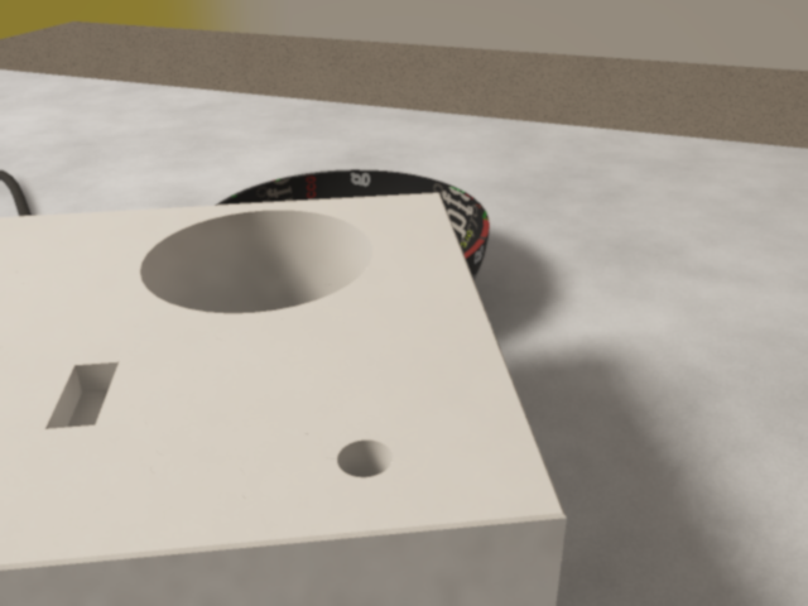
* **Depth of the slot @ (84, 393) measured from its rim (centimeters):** 0.6
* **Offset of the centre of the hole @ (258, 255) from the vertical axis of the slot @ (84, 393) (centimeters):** 5.7
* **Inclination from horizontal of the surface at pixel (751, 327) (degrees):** 0
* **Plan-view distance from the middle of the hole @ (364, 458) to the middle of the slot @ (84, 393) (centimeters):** 5.2
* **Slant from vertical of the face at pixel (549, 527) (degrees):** 0
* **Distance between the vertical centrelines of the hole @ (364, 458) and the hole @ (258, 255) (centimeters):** 7.5
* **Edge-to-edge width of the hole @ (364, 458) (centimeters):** 0.9
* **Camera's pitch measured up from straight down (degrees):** 60
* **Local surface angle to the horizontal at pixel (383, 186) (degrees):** 82
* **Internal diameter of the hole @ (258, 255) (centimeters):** 5.3
